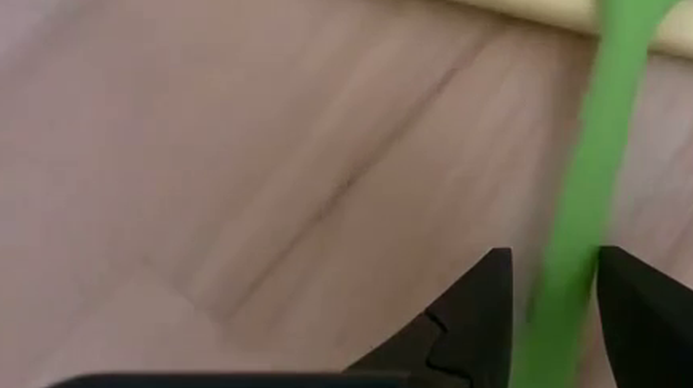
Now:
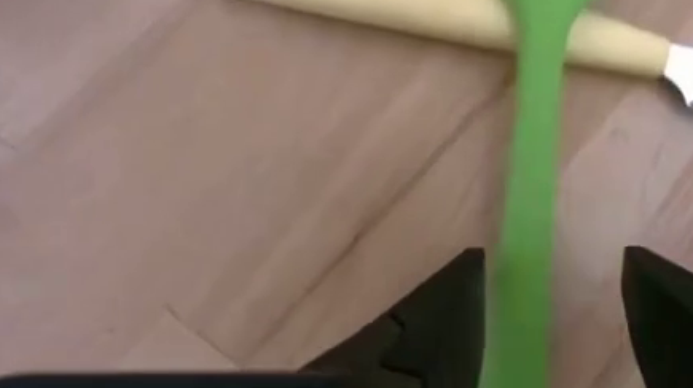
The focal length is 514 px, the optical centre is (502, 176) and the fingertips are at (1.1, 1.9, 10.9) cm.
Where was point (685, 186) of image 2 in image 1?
[687, 156]
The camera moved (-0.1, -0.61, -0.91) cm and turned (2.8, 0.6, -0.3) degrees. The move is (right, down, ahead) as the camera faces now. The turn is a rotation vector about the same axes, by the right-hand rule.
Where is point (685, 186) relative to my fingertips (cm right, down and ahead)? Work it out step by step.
In image 1: (687, 156)
Lens distortion: small
Corrected for the turn = (687, 156) rotated by (-2.8, -0.6, 0.3) degrees = (681, 182)
Parallax in x = 681 - 685 = -4 px, too small to triangulate
Estimated depth ≈ 12.0 cm
Right of the camera = (x - centre x) · depth / focal length = (685 - 502) · 12.0 / 514 = 4.3 cm
Down from the camera = (y - centre y) · depth / focal length = (186 - 176) · 12.0 / 514 = 0.2 cm
From the fingertips = (right, down, depth) - fingertips = (4.3, 0.2, 12.0) - (1.1, 1.9, 10.9) = (3.2, -1.7, 1.1) cm
Between the fingers? no
